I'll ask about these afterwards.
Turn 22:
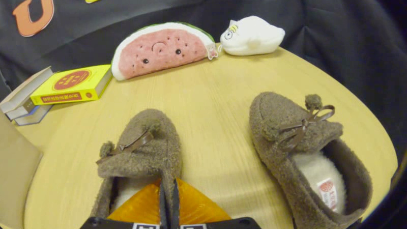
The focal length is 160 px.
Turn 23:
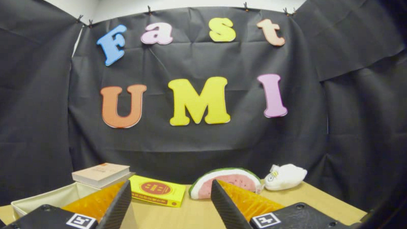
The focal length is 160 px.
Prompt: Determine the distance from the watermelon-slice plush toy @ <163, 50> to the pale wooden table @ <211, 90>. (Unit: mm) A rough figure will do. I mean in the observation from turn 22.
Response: Approx. 195 mm.

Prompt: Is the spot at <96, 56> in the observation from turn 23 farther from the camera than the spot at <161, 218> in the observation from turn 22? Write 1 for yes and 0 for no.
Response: 1

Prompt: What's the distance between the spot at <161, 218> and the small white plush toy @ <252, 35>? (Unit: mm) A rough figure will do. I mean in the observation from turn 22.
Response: Approx. 477 mm.

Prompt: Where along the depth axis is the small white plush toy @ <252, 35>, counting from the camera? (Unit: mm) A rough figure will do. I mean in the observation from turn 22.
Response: Approx. 390 mm.

